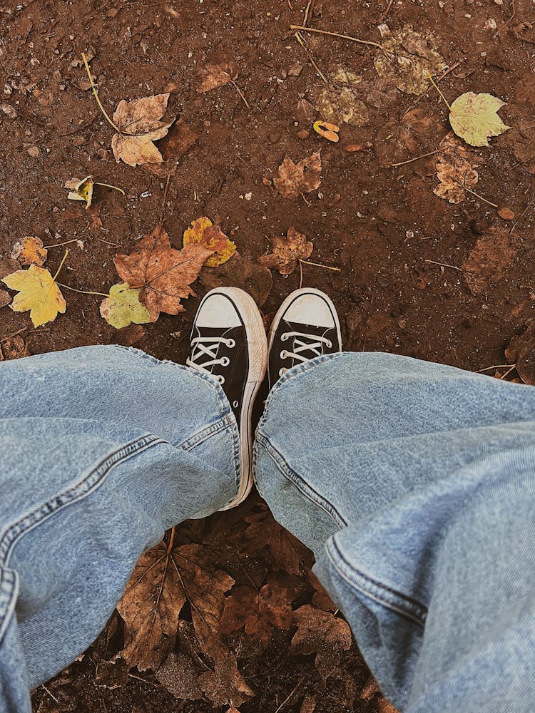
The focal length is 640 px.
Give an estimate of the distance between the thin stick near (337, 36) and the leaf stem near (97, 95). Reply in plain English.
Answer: Best guess: 298 millimeters.
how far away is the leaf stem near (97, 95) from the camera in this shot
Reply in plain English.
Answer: About 787 millimeters from the camera.
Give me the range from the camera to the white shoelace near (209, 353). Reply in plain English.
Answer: Somewhere near 782 millimeters.
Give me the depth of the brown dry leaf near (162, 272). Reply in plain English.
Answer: Estimated at 785 millimeters.
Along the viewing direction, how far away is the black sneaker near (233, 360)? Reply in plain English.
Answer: Its depth is about 779 millimeters.
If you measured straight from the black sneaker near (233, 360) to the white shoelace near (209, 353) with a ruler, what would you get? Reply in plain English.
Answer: Roughly 31 millimeters in a straight line.
